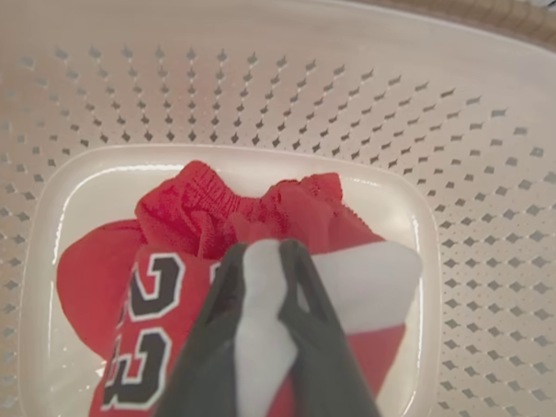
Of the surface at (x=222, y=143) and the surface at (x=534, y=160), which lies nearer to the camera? The surface at (x=534, y=160) sits closer.
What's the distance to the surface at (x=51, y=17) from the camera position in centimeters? Around 16.8 cm.
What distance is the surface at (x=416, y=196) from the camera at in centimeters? 30.3 cm.
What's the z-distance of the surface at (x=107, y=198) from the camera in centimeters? I'd estimate 28.8 cm.
